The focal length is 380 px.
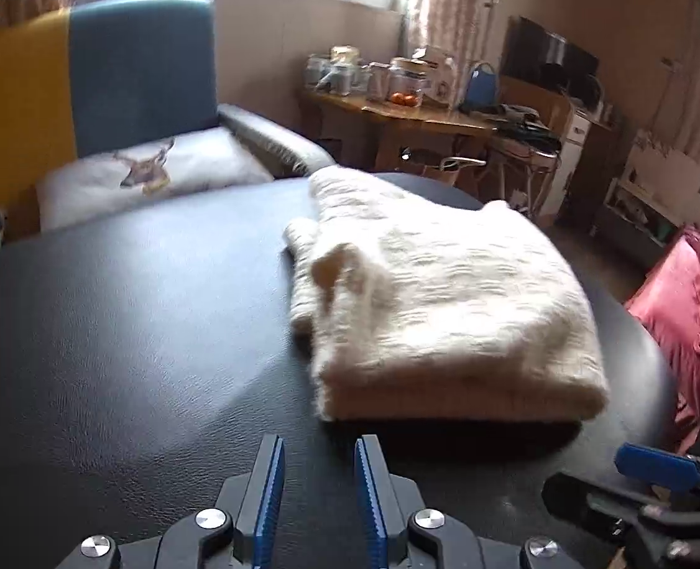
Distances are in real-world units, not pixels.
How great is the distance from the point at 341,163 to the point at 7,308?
1283 millimetres

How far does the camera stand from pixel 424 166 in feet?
3.75

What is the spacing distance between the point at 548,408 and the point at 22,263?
0.51m

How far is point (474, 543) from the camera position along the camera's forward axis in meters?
0.06

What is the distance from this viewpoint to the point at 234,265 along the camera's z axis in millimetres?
342

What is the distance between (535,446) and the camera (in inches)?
8.96

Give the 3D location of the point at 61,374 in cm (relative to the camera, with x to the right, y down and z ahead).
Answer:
(-20.2, 5.5, 20.9)

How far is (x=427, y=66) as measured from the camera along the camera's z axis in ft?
3.87

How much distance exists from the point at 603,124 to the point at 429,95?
1431 mm

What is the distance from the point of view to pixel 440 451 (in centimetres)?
21.6

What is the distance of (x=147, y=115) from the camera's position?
30.98 inches

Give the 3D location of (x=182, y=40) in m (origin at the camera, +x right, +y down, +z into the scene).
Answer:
(-0.394, -0.637, 0.761)

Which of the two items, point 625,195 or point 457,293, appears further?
point 625,195

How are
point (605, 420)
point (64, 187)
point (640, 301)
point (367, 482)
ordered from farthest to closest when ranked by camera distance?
1. point (640, 301)
2. point (64, 187)
3. point (605, 420)
4. point (367, 482)

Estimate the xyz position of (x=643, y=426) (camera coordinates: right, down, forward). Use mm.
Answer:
(272, 114, 257)

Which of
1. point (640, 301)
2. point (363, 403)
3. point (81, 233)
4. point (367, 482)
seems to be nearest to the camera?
point (367, 482)

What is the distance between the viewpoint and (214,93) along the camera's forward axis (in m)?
0.88

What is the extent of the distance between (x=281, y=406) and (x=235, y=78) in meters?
1.23

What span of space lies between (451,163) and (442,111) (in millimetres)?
324

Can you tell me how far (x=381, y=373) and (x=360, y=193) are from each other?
174 mm

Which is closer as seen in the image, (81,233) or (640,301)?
(81,233)

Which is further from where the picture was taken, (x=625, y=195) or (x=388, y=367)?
(x=625, y=195)

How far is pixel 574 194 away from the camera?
214.9 cm
